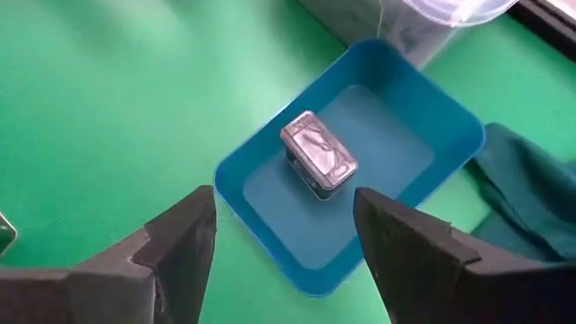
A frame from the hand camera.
**How far do the fingertips need to slide left or right to match up with the metal tin seen at [319, 151]?**
right: 0.036 meters

**what's the side-to-side gap from the fingers to the dark green cloth seen at [525, 192]**
right: 0.212 meters

**What distance along the pointing axis separates the jaws from the blue tray seen at [414, 151]?**
~0.190 meters

**find the forward offset of the dark green cloth seen at [525, 192] from the fingertips along the approach axis**
~0.141 meters

**How far ahead of your fingertips is the metal tin seen at [319, 151], counting only the way the gripper faces?**
~0.124 meters

